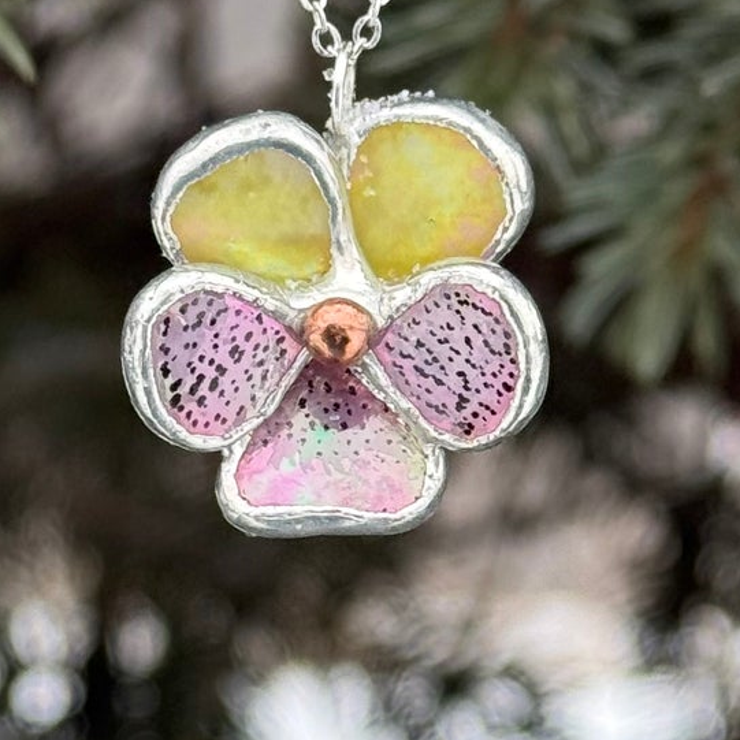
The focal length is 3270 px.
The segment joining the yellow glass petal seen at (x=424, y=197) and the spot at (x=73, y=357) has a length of 0.08 m.
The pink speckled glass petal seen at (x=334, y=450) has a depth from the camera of 0.19 m.
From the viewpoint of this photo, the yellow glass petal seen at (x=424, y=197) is 0.19 m away.
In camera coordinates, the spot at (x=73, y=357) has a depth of 0.27 m.
